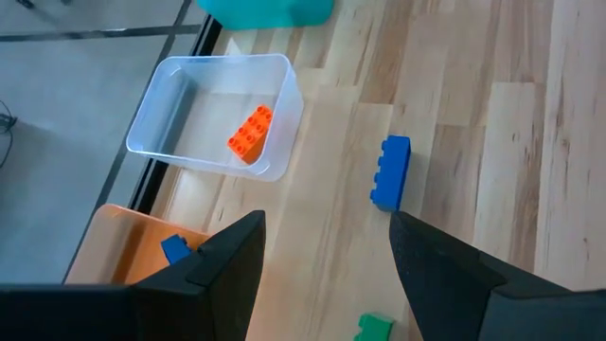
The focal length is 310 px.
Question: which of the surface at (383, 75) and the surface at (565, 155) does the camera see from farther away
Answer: The surface at (383, 75)

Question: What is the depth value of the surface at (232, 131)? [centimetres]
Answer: 38.8 centimeters

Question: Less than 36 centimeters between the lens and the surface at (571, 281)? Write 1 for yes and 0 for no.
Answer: 1

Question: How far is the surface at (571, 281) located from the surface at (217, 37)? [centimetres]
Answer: 49.2 centimeters

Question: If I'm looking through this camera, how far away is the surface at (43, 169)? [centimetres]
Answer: 200.7 centimeters

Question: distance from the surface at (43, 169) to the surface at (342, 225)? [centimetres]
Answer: 245.9 centimeters

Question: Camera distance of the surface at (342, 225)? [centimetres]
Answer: 30.4 centimeters

